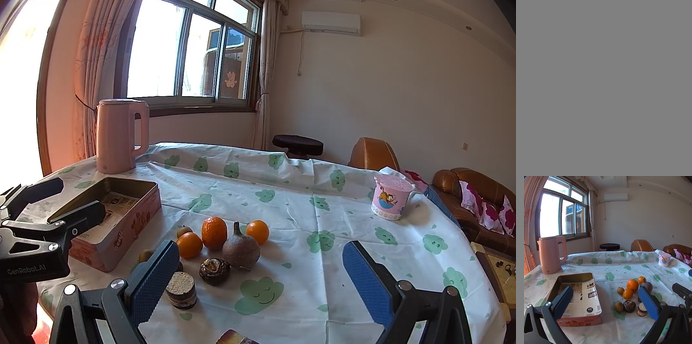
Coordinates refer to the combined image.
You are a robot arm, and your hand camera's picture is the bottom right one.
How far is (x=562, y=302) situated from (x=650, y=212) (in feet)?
9.783

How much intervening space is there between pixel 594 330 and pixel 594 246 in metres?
2.442

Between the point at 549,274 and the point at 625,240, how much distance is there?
2482 mm

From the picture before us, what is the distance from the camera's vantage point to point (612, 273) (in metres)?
0.391

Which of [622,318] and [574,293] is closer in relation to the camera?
[622,318]

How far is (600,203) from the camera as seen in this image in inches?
89.54

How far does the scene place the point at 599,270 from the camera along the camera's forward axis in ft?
1.385

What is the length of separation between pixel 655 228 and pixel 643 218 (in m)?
0.527

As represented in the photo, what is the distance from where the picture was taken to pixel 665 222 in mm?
2001

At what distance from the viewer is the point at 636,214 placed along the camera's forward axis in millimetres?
2175

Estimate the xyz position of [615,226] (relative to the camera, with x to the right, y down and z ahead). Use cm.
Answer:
(26.3, -110.2, 245.8)

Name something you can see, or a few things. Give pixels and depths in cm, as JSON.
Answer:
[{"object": "open pink tin", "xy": [577, 300], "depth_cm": 22.0}, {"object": "pink kettle", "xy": [551, 254], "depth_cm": 36.6}]

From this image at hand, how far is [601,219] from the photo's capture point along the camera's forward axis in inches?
96.47

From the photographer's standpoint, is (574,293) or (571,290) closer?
(571,290)

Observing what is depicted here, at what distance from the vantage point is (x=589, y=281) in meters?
0.315

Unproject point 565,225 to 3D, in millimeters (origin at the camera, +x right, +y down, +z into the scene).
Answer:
(-921, -774, 1437)

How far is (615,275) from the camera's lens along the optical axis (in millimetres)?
373

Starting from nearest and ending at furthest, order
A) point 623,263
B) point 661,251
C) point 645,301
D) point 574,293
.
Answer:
1. point 645,301
2. point 574,293
3. point 623,263
4. point 661,251
